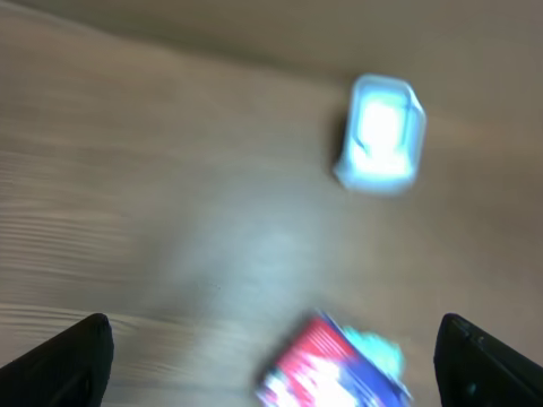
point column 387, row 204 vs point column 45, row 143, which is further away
Point column 387, row 204
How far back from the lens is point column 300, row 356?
About 0.447 m
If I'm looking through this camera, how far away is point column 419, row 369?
About 0.507 m
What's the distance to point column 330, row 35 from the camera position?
About 0.547 m
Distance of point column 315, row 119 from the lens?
About 0.563 m
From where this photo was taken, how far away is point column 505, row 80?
About 0.610 m
